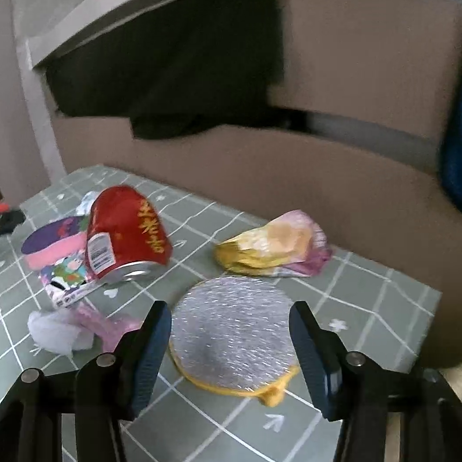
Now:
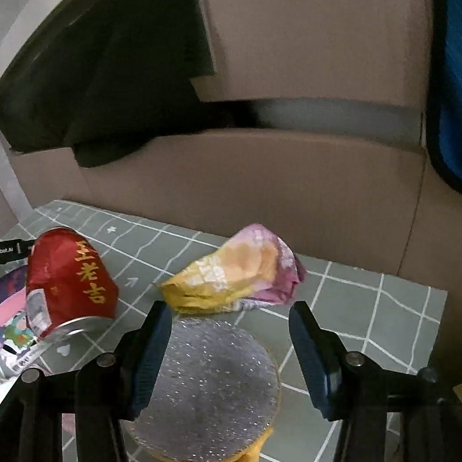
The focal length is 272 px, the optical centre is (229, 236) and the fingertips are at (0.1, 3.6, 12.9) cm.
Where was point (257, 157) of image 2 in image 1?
[306, 157]
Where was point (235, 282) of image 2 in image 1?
[276, 253]
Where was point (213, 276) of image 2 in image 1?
[259, 245]
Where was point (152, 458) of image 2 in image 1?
[193, 385]
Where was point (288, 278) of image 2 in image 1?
[319, 255]
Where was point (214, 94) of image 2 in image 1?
[280, 101]
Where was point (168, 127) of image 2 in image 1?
[235, 119]
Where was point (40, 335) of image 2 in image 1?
[99, 273]
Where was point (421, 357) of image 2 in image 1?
[416, 339]
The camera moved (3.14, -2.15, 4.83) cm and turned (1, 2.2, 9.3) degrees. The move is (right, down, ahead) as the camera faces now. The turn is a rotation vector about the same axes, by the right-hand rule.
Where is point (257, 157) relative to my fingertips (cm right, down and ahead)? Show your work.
In image 1: (306, 157)
Lens distortion: too large to triangulate
Depth ≈ 21.1 cm
Right of the camera ≈ 2.3 cm
Down from the camera ≈ -6.3 cm
From the fingertips = (right, down, depth) - fingertips = (2.3, -6.3, 21.1) - (0.1, 3.6, 12.9) = (2.2, -9.9, 8.2) cm
If I closed now, would that point be between the fingertips? no
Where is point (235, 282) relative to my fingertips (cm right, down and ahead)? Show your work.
In image 1: (276, 253)
Lens distortion: small
With the camera's turn undone = (276, 253) rotated by (-1, -2.2, -9.3) degrees = (268, 251)
Parallax in x = 268 - 235 = 33 px
Pixels from centre = 268 - 229 = 39 px
Depth = (focal length * move right - pixels from centre * move ahead) / parallax = (272 * 3.14 - 39 * 4.83) / 33 = (854.08 - 188.37) / 33 = 665.71 / 33 = 20.2 cm
Right of the camera = (x - centre x) * depth / focal length = (235 - 229) * 20.2 / 272 = 0.4 cm
Down from the camera = (y - centre y) * depth / focal length = (282 - 236) * 20.2 / 272 = 3.4 cm
From the fingertips = (right, down, depth) - fingertips = (0.4, 3.4, 20.2) - (0.1, 3.6, 12.9) = (0.3, -0.2, 7.3) cm
If I closed now, would that point be between the fingertips? no
